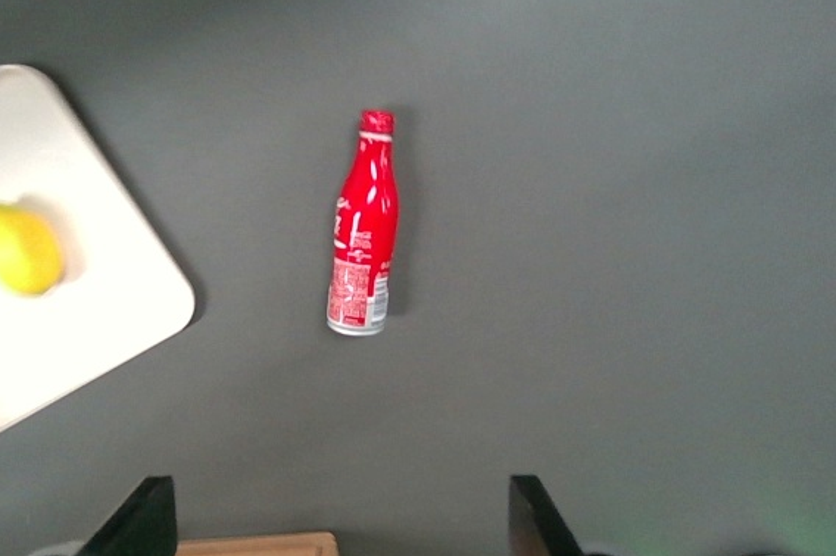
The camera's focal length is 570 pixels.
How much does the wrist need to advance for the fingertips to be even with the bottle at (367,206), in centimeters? around 29.7 cm
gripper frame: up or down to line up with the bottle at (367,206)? up
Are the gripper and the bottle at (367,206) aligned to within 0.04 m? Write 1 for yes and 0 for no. 0
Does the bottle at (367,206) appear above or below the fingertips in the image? above
